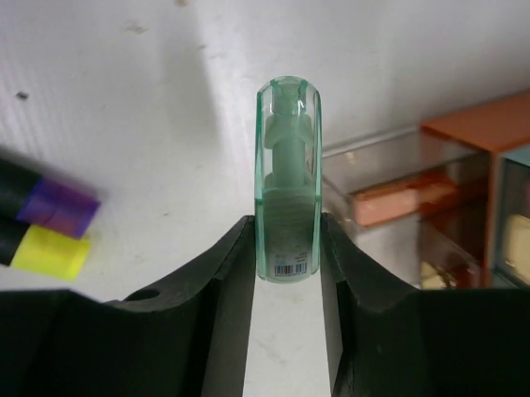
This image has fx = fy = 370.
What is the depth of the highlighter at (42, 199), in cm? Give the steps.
True size ~ 2.4 cm
Edges: (33, 224), (50, 180)
Size in the image = sqrt((50 - 33)**2 + (224 - 180)**2) = 47 px
Depth = focal length * true size / size in the image = 370 * 2.4 / 47 = 18.9 cm
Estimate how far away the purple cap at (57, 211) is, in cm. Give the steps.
True size ~ 2.4 cm
Edges: (50, 229), (68, 187)
Size in the image = sqrt((68 - 50)**2 + (229 - 187)**2) = 46 px
Depth = focal length * true size / size in the image = 370 * 2.4 / 46 = 19.3 cm
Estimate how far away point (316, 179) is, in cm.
13.9
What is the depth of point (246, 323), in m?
0.109
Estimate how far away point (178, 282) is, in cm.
8.1
